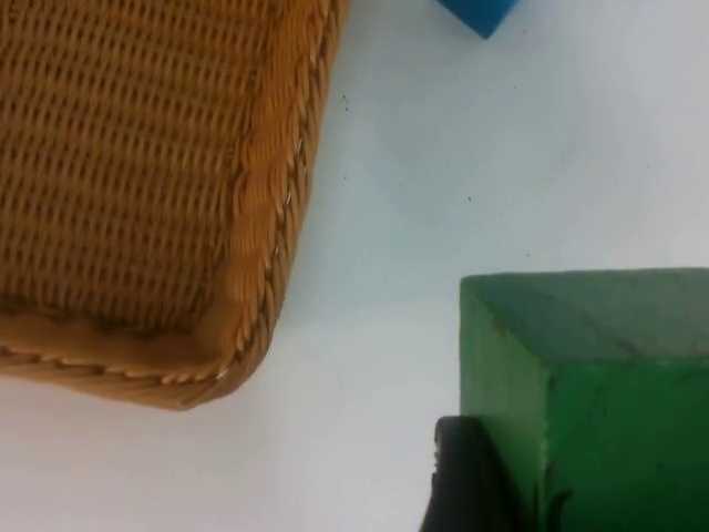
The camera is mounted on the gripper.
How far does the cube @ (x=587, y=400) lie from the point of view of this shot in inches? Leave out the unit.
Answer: 3.2
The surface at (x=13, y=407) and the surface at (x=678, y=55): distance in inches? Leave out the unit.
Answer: 17.3
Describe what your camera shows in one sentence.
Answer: A green block is close to the camera at the lower right, with a brown woven basket on the left and part of a blue object at the top, all over a white surface.
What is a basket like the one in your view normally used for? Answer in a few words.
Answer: Holding or carrying things
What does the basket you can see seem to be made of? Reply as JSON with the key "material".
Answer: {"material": "woven wicker"}
